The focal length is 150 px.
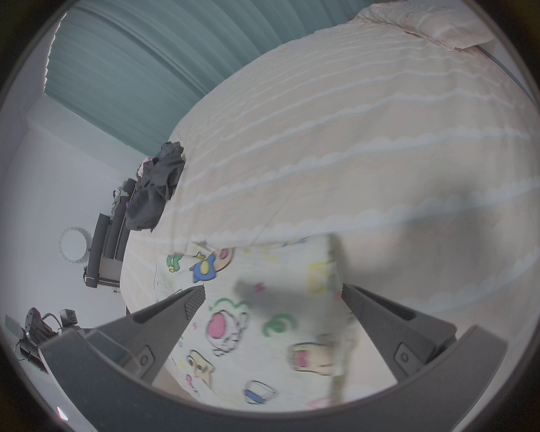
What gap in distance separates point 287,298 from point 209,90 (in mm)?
1679

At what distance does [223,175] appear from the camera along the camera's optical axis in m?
0.253

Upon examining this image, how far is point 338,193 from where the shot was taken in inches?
5.24

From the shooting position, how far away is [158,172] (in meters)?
0.370

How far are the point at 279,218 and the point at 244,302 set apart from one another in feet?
0.303

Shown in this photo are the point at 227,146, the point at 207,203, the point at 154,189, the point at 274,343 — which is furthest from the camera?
the point at 154,189

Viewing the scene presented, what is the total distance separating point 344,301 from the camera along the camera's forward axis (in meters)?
0.087

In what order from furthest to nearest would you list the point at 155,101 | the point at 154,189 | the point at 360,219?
1. the point at 155,101
2. the point at 154,189
3. the point at 360,219

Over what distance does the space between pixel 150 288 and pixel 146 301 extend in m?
0.051

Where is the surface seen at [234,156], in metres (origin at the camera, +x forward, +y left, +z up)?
(0.257, 0.066, 0.112)

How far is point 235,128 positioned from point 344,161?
0.892 ft

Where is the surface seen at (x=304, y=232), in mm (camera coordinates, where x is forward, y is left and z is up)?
(140, -34, -15)

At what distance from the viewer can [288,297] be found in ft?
0.294

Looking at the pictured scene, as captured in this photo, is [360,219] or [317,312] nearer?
[317,312]

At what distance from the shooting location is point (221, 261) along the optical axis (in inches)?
4.92

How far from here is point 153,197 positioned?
373mm

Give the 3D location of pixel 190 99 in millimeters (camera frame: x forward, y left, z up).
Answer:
(1112, 801, 1181)

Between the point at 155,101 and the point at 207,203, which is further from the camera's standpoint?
the point at 155,101

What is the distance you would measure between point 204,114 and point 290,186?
0.701 metres

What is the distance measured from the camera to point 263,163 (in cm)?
20.5

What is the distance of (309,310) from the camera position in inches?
3.22

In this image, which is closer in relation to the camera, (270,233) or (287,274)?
(287,274)

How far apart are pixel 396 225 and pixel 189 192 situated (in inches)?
14.54
